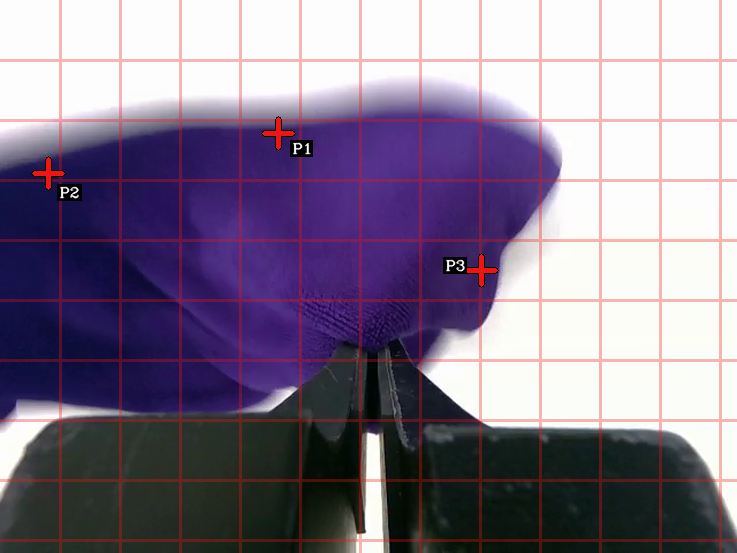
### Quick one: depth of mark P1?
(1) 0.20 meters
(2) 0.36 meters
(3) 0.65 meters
(1)

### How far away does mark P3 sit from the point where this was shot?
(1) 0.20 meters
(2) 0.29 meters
(1)

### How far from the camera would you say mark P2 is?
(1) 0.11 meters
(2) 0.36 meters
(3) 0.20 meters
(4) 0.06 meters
(3)

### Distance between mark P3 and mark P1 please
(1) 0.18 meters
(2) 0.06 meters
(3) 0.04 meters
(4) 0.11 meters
(4)

